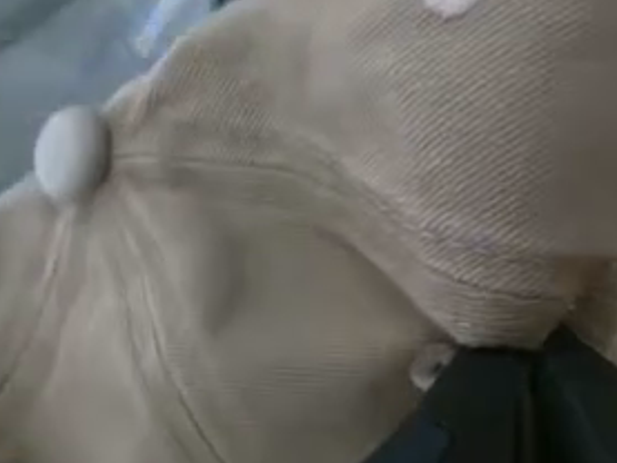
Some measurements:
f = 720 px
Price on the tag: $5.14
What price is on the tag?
It's $5.14
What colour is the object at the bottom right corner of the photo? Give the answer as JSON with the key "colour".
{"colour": "black"}
quick check: the surface at (468, 417) or the surface at (406, 310) closer to cam?
It's the surface at (468, 417).
Is the tan hat near (321, 250) less than 6.5 cm away from where the picture was taken? Reply YES or NO.
NO
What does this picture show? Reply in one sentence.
It is a blurry close-up of a tan fabric cap with a round button on top and stitched seams, with something dark at the lower right and a bluish-grey area at the upper left.
Estimate the real-world distance between the tan hat near (321, 250) and the surface at (252, 370).
Around 2 cm, point to point.
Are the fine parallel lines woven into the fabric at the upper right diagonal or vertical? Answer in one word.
Diagonal
